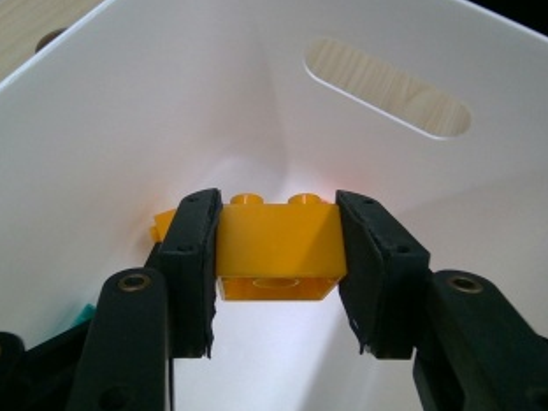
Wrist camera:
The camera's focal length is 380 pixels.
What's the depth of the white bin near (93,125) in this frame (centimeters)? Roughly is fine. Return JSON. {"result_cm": 14}
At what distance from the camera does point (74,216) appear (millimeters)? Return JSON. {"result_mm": 156}
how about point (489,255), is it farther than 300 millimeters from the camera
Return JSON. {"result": false}
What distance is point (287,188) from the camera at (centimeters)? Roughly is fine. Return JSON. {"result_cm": 26}
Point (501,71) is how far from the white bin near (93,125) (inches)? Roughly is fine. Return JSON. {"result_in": 6}
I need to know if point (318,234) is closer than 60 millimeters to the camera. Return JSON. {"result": false}
